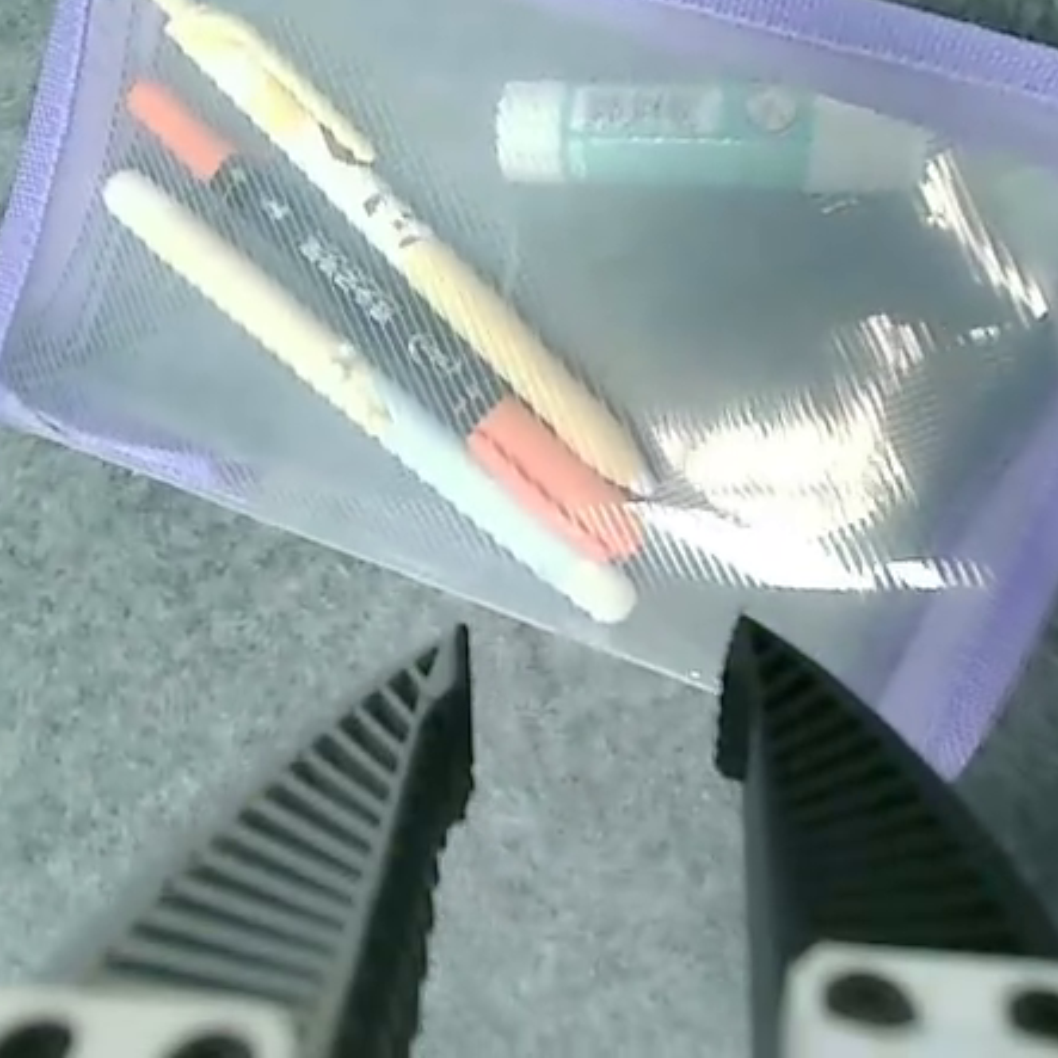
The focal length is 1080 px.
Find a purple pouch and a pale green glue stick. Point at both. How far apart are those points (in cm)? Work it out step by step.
Purple pouch: pixel (638, 292), depth: about 22.7 cm
Pale green glue stick: pixel (748, 137), depth: about 21.9 cm
Difference in the image plane: about 3.7 cm
Depth difference = 22.7 - 21.9 = 0.8 cm
Straight-line distance = sqrt(difference in the image plane^2 + depth difference^2) = sqrt(3.7^2 + 0.8^2) = 3.8 cm
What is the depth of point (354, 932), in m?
0.083
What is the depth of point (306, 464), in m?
0.242
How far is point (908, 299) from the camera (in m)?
0.218
